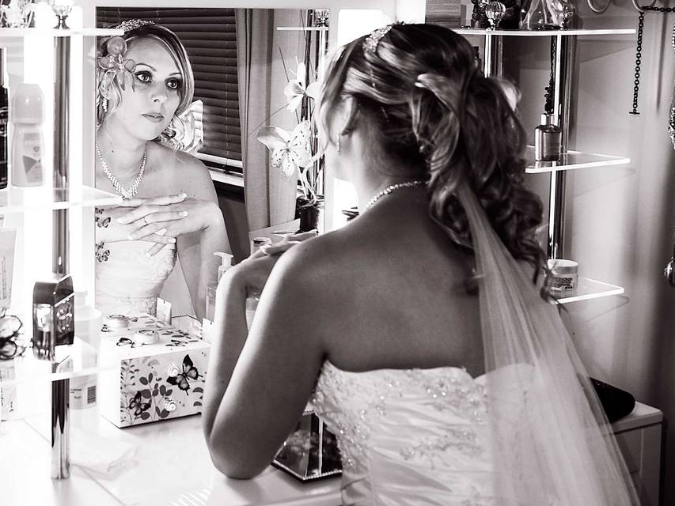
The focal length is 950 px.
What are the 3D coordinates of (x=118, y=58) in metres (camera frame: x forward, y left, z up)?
(1.87, 0.43, 0.39)

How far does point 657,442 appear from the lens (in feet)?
7.26

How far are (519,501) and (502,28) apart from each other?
1.33m

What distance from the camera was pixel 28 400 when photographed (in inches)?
77.3

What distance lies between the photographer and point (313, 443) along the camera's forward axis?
1.76 metres

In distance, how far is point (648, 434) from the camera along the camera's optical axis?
86.3 inches

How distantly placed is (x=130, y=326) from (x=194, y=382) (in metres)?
0.18

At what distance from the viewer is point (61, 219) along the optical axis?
1659 mm

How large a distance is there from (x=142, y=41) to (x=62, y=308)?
1.94ft

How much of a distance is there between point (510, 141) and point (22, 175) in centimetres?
78

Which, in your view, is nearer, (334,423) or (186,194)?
(334,423)

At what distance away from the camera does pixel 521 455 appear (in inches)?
54.8

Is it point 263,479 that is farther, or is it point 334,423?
point 263,479

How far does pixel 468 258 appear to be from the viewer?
1.36 meters

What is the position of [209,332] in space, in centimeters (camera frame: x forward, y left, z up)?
(203, 27, -17)

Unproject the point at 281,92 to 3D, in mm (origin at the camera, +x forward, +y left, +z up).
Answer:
(2098, 124, 355)

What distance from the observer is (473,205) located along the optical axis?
1.36 metres

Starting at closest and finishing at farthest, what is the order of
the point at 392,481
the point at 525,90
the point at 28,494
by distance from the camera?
1. the point at 392,481
2. the point at 28,494
3. the point at 525,90

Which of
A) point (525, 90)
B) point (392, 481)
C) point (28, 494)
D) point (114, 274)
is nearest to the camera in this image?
point (392, 481)

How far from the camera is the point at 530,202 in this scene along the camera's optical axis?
4.69 feet

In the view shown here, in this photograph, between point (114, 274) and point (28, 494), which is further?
point (114, 274)

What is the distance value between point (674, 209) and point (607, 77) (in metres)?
0.38

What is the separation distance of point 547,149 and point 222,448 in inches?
49.2
